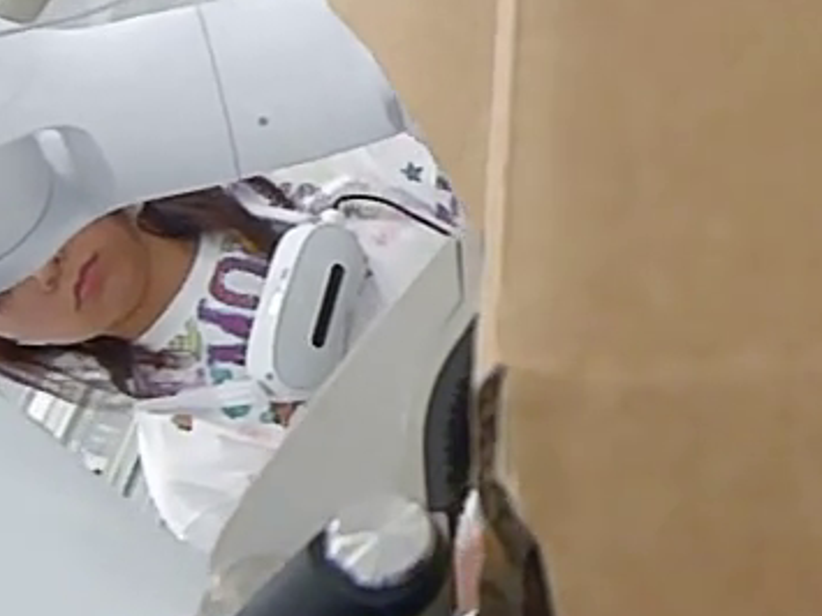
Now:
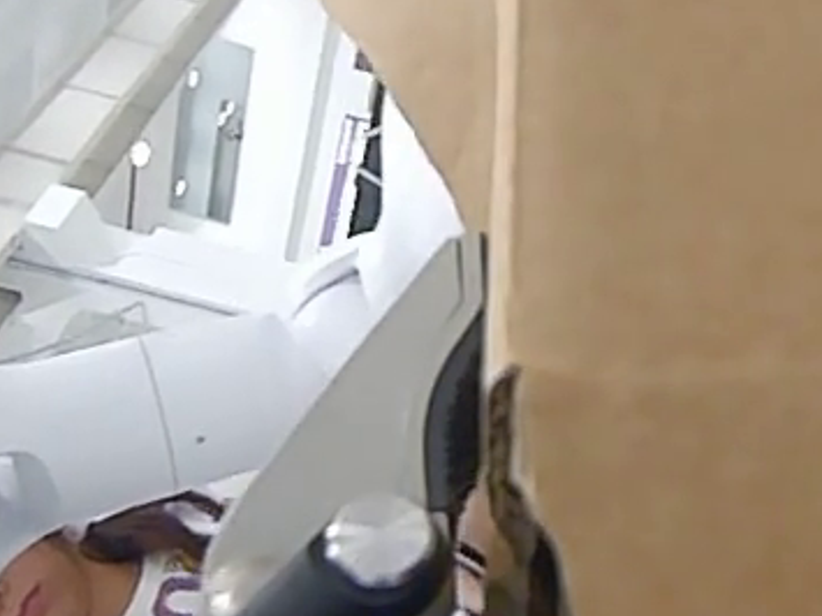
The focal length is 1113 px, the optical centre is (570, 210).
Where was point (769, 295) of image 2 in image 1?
moved
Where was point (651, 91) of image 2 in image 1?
moved
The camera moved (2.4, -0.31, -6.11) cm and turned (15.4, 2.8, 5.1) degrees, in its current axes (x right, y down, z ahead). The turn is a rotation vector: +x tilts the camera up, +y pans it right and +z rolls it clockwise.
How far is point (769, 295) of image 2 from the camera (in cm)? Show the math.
Same point in image 1: it moved, so can't triangulate
Depth ≈ 6.6 cm
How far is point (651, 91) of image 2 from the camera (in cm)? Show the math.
Same point in image 1: it moved, so can't triangulate
Depth ≈ 8.0 cm
